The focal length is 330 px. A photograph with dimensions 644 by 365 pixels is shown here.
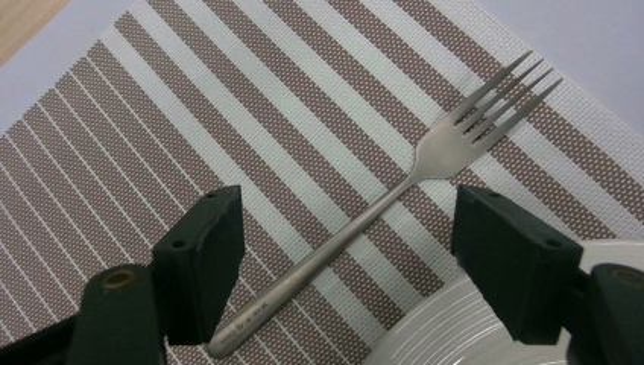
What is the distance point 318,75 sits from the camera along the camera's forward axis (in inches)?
6.55

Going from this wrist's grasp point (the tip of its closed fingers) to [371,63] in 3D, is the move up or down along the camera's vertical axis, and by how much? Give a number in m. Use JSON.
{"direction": "up", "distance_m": 0.067}

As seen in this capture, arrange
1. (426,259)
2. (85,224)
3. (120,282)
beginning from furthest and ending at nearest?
(85,224), (426,259), (120,282)

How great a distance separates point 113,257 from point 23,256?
0.05 meters

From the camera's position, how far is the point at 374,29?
165mm

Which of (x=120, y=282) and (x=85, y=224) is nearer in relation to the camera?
(x=120, y=282)

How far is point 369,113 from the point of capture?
16.2 cm

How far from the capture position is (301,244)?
0.16 meters

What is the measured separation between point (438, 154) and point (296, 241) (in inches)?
3.09

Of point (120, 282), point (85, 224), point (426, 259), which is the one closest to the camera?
point (120, 282)

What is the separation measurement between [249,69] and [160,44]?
0.176 ft

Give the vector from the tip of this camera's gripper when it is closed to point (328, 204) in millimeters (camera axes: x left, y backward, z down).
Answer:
(6, -46, 3)

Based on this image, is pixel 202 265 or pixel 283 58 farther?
pixel 283 58

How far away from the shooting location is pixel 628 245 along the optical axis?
0.11 meters

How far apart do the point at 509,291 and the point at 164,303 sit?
75mm

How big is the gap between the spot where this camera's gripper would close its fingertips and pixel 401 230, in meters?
0.05

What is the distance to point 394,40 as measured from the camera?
164 millimetres

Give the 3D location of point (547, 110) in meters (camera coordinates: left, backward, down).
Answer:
(-0.105, -0.152, -0.034)

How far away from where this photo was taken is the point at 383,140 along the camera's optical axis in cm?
15.9

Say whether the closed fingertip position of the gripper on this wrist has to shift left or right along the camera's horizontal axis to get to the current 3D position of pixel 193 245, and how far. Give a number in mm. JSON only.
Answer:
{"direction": "left", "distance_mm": 36}

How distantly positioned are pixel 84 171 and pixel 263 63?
0.371 feet

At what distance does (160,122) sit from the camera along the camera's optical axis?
17.4 centimetres

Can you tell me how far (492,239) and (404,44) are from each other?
0.382ft

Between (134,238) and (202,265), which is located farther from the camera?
(134,238)

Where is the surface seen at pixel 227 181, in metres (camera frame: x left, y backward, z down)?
(0.048, -0.166, -0.001)

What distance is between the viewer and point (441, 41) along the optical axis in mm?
161

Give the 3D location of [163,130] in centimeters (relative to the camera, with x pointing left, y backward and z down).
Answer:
(8.4, -17.3, -2.8)
